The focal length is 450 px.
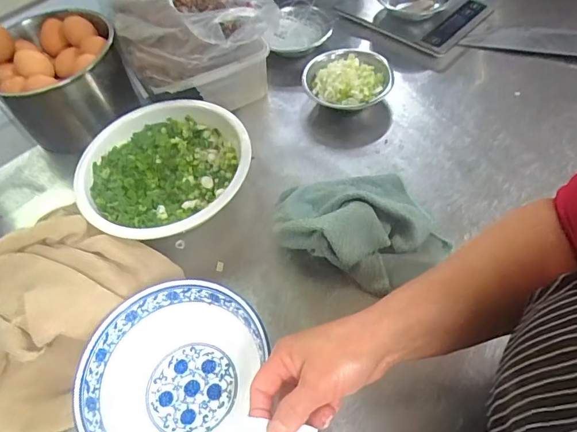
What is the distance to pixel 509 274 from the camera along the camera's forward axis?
0.33m

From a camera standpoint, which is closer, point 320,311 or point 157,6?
point 320,311

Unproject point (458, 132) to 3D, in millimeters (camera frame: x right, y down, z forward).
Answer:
(234, -114, 611)

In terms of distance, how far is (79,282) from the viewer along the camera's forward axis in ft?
1.52

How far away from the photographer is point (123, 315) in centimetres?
43.3

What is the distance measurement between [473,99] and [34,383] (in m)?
0.67

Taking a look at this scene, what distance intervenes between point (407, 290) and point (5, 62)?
641mm

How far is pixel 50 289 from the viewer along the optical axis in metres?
0.47

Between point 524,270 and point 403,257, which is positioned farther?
point 403,257

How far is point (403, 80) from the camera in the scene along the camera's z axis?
2.231 ft

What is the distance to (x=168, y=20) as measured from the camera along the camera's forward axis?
2.025 ft

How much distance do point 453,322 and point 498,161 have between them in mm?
317

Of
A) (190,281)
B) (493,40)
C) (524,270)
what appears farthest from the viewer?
(493,40)

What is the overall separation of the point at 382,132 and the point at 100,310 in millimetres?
423

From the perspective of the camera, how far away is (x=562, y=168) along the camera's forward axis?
0.55 metres

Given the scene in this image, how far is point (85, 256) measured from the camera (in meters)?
0.49

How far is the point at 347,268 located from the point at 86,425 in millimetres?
293

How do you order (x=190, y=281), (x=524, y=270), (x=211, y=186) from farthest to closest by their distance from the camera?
(x=211, y=186) > (x=190, y=281) > (x=524, y=270)

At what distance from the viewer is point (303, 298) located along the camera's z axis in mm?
510

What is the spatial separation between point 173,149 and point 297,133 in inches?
6.98

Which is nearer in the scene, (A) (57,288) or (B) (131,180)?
(A) (57,288)

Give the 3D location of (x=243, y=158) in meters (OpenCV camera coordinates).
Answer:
(-0.058, -0.074, 0.569)

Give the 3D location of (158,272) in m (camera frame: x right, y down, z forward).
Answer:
(-0.145, 0.063, 0.498)
